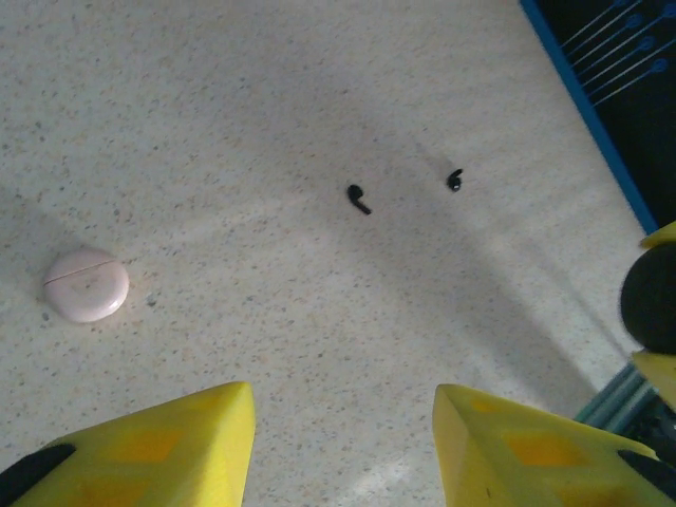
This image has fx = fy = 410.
the point at x=194, y=265 z-depth - 31.8 centimeters
range to the shut pink round case at x=87, y=285 - 26.5 centimeters
distance from the point at x=225, y=227 to the point at x=270, y=289 - 6.3 centimeters
camera proximity the point at x=270, y=289 vs the point at x=108, y=340 - The point at x=108, y=340
the point at x=195, y=193 distance from viewpoint - 33.4 centimeters
the point at x=225, y=227 observed depth - 33.7 centimeters
